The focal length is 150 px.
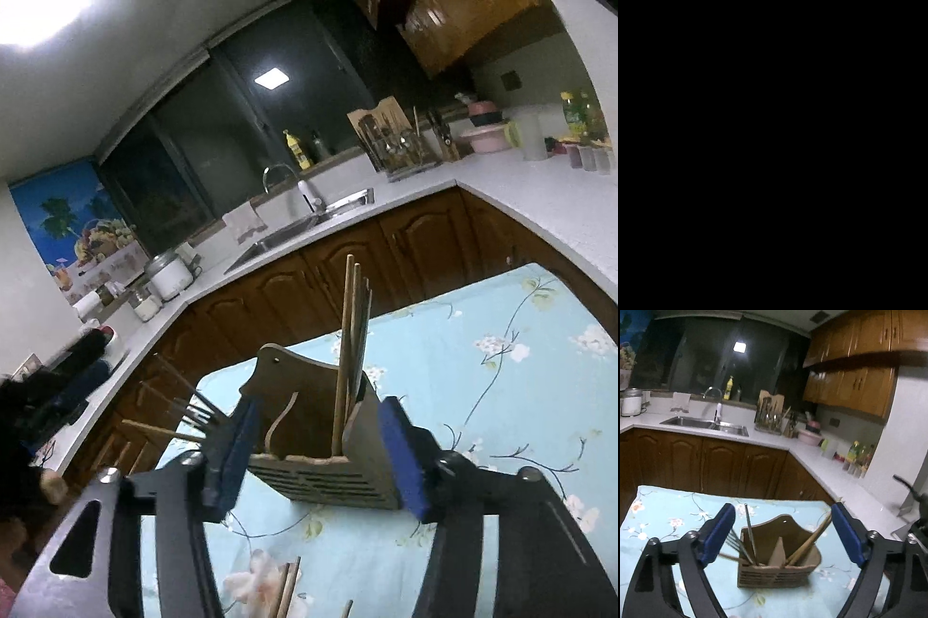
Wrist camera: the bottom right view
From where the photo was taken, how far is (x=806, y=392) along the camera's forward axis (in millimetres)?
1634

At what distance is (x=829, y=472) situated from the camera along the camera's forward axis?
3.022 ft

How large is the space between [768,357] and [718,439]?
4.064 ft

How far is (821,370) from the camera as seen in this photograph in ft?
4.503

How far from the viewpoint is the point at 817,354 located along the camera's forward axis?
4.072 feet

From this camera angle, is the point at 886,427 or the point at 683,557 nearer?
the point at 683,557

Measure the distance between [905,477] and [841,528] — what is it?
31.18 inches

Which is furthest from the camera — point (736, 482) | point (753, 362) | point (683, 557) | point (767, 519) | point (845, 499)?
point (753, 362)

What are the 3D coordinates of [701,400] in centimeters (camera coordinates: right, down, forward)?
(-79.5, -67.7, 138.5)

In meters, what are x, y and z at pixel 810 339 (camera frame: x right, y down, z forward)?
(0.469, -1.702, 1.471)

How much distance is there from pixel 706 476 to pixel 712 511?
2.775 feet

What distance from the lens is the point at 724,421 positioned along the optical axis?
153.6 centimetres

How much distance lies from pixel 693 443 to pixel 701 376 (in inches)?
37.55

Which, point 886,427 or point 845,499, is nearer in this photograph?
point 845,499

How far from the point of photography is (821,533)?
0.833 ft

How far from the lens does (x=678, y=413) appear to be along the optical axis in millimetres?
1351

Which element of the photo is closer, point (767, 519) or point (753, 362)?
point (767, 519)

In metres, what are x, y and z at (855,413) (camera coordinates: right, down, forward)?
(0.671, -0.428, 1.065)

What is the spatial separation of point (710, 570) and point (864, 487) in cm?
93.2

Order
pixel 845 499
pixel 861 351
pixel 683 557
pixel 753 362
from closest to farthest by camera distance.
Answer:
1. pixel 683 557
2. pixel 845 499
3. pixel 861 351
4. pixel 753 362

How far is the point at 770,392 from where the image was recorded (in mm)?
1671

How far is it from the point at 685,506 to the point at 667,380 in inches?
69.53

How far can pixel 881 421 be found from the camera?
2.663 ft
